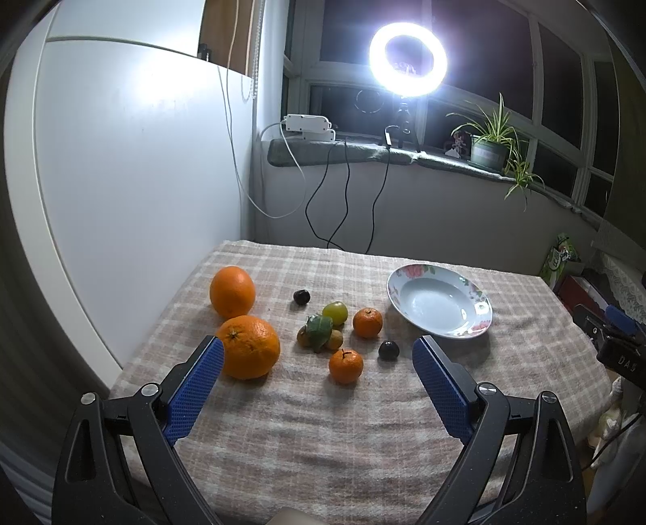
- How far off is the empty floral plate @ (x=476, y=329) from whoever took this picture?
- I'd estimate 0.291 meters.
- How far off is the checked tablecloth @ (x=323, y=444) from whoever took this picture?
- I'd estimate 0.189 meters.
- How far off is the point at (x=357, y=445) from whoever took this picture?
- I'd estimate 0.188 meters.
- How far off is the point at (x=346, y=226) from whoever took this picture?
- I'd estimate 0.747 meters.
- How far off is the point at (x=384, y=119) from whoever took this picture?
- I'd estimate 1.241 meters.
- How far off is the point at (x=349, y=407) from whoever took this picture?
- I'd estimate 0.225 meters.
